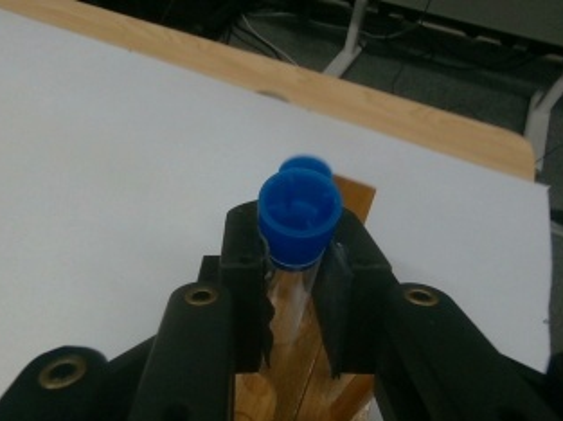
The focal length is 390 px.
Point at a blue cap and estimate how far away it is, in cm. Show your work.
Position in the image: (299, 197)
Edge pixels: (259, 213), (340, 213)
Size in the image = 340 − 259 = 81 px
True size ≈ 1.7 cm
Distance = focal length × true size / size in the image = 390 × 1.7 / 81 = 8.2 cm
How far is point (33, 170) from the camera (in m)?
0.289
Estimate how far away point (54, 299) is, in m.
0.224
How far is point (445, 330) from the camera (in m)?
0.061
